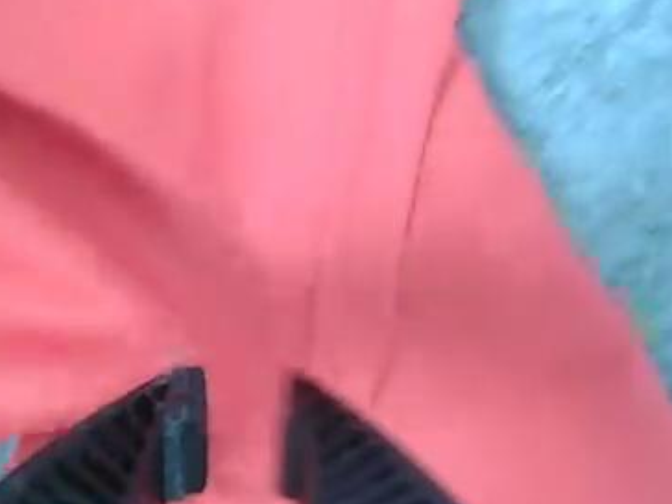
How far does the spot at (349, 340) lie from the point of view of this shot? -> Seen from the camera, the spot at (349, 340) lies at a depth of 155 mm.
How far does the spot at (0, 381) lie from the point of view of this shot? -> Seen from the camera, the spot at (0, 381) lies at a depth of 147 mm.
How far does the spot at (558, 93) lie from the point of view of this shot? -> Seen from the camera, the spot at (558, 93) lies at a depth of 160 mm.
